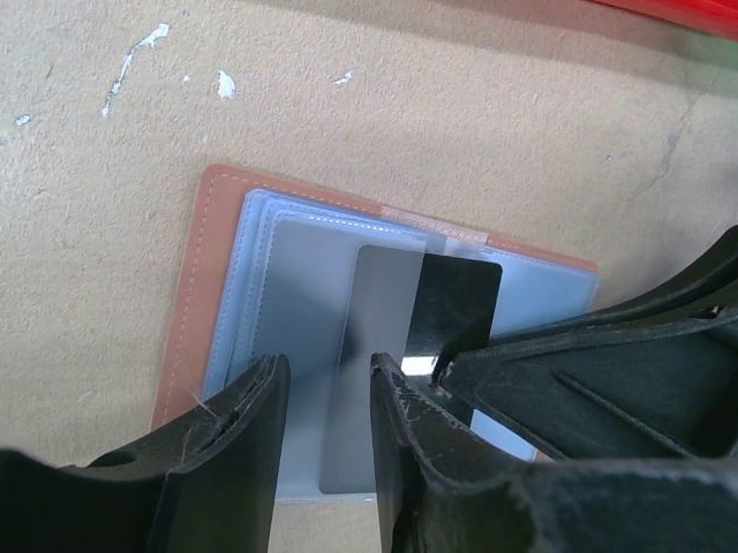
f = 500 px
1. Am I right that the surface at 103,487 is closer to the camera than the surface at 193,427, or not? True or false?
True
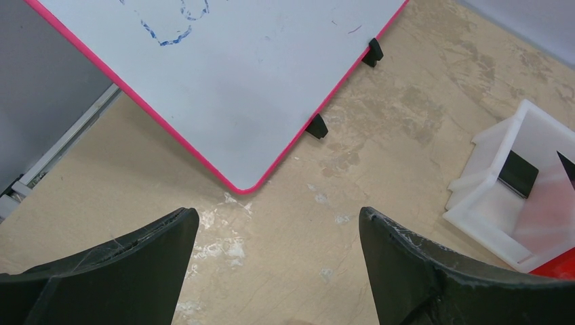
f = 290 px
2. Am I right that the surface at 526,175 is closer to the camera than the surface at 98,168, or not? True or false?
False
